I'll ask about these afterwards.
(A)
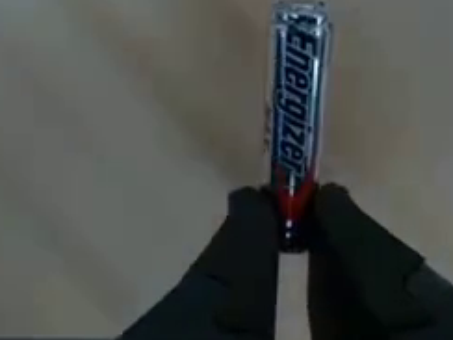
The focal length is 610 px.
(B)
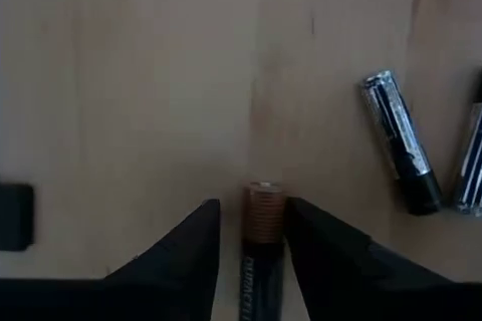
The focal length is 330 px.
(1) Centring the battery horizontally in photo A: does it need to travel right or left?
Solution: left
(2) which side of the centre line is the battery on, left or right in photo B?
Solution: right
